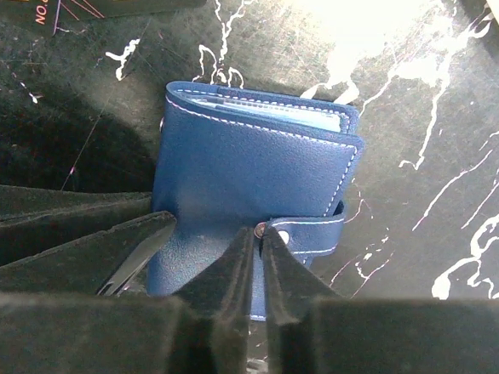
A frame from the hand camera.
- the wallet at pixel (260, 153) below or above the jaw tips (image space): above
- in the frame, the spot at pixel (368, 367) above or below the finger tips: below
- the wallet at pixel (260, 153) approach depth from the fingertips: 1.7 centimeters
